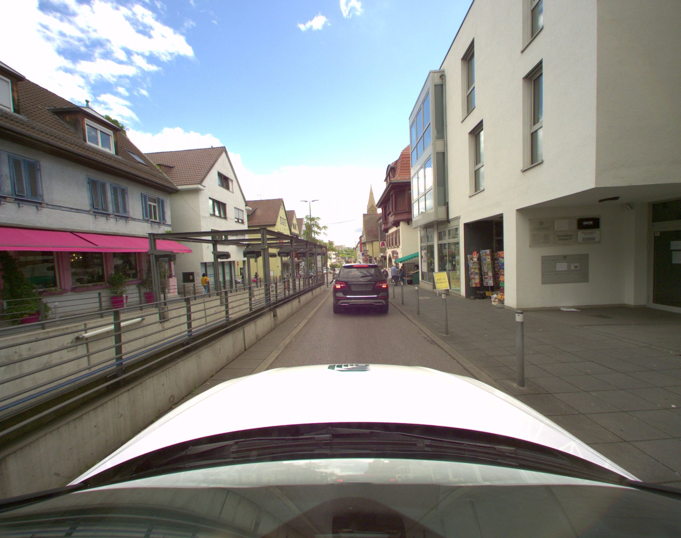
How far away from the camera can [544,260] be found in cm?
734

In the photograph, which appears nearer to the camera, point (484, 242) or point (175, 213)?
point (484, 242)

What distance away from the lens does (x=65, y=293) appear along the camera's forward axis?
1065 centimetres

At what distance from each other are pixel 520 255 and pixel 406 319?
374cm

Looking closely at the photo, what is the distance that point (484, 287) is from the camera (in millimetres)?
10621

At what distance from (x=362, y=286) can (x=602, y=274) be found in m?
6.90

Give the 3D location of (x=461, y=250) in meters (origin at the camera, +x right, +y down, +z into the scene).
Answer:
(4.94, -0.71, 10.82)

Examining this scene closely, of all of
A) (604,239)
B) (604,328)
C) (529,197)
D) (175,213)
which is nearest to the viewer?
(604,328)

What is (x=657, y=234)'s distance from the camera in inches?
276

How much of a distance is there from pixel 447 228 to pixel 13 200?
17.2m

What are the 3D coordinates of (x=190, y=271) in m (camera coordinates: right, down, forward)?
(-12.35, 0.29, 20.36)

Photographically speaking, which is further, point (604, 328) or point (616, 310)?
point (616, 310)

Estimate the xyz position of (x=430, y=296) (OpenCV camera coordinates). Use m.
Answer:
(4.09, 1.37, 12.23)

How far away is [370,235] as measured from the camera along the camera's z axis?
59.7m

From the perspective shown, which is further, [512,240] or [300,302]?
[300,302]

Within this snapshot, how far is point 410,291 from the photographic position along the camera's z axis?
1535 cm

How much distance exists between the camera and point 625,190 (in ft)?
17.6

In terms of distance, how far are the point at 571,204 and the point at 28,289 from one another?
18077 mm

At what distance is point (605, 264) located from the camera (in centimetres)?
732

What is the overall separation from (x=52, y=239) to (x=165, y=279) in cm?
709

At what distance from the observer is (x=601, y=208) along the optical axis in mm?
7263

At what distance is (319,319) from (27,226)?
38.6ft

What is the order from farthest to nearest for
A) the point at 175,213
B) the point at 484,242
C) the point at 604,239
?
the point at 175,213
the point at 484,242
the point at 604,239
